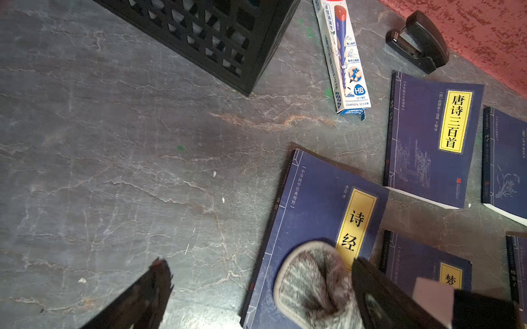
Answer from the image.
1. To grab the book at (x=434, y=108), should the gripper head left or right in the camera's view?
A) left
B) right
B) right
2. If the book were slid sideways to the farther side edge of the photo, which edge would it reach, right or left?
A) left
B) right
A) left
